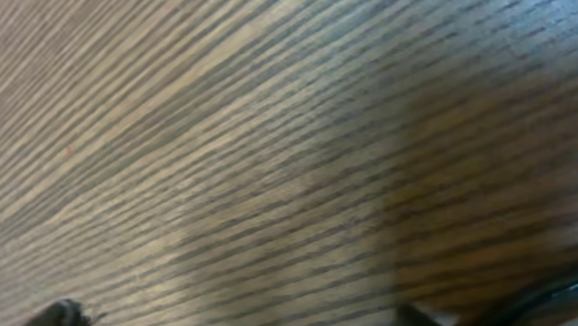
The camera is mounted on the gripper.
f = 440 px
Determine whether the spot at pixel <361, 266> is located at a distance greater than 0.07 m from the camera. Yes
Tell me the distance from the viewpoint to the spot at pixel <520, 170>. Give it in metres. 0.098 m
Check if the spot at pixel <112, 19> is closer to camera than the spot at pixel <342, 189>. No
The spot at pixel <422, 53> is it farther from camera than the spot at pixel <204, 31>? No
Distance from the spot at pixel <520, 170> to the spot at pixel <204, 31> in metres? 0.088 m
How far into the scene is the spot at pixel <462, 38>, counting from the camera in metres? 0.099 m
